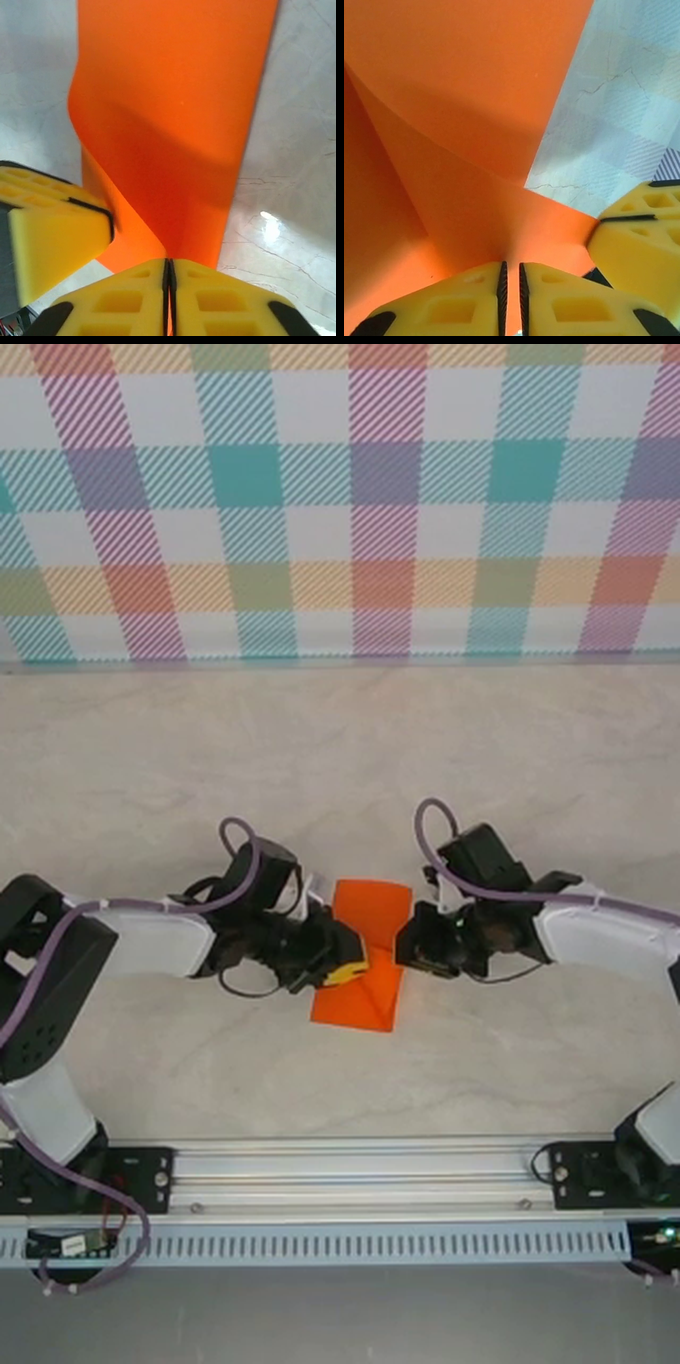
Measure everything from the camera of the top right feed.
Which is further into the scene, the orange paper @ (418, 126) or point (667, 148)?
Point (667, 148).
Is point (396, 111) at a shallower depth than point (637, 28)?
Yes.
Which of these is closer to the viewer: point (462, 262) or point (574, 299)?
Point (574, 299).
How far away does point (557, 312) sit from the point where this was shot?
Around 7.0 cm.
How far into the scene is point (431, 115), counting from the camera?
Around 7.5 cm.
